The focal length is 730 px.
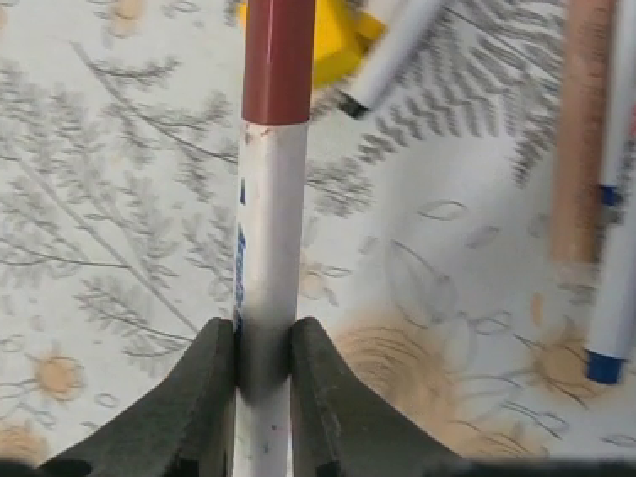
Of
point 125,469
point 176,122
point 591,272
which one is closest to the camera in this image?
point 125,469

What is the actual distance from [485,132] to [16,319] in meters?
0.18

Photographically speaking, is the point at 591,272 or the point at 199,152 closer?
the point at 591,272

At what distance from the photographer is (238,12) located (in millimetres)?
235

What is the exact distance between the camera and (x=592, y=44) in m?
0.19

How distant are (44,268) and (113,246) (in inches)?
1.24

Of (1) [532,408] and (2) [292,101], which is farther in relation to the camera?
(1) [532,408]

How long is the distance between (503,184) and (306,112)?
0.306 ft

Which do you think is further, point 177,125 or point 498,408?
point 177,125

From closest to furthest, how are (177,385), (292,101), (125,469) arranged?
(125,469) < (177,385) < (292,101)

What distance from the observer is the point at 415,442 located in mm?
85

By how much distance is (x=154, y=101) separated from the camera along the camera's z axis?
0.806 ft

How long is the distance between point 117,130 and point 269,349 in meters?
0.14

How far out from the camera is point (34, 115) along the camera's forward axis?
26.2 cm

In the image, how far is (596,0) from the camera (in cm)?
19.0

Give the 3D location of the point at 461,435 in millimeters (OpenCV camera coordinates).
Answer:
(41, 57, 212)

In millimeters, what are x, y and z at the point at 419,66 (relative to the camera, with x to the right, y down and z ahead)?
(29, -50, 216)

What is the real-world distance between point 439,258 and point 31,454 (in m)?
0.17

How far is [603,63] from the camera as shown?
0.626ft

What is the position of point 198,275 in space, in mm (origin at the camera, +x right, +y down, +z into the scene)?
(-40, 12, 240)

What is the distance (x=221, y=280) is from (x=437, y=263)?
0.07 meters

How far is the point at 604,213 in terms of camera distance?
0.19 metres

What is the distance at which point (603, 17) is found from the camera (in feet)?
0.62
